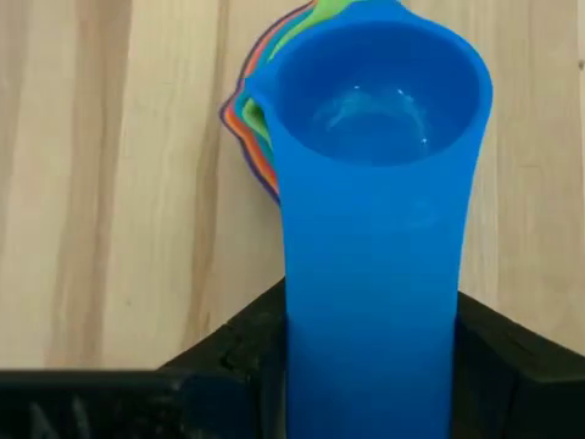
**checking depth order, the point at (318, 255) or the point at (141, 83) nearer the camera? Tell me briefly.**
The point at (318, 255), by the look of it.

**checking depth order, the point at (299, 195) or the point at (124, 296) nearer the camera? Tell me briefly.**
The point at (299, 195), by the look of it.

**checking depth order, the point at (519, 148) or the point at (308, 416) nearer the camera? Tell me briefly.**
The point at (308, 416), by the look of it.

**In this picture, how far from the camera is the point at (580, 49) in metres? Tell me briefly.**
Close to 0.199 m.

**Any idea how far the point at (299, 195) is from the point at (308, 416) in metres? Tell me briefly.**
They're about 0.046 m apart.

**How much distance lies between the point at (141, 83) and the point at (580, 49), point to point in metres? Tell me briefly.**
Roughly 0.223 m.

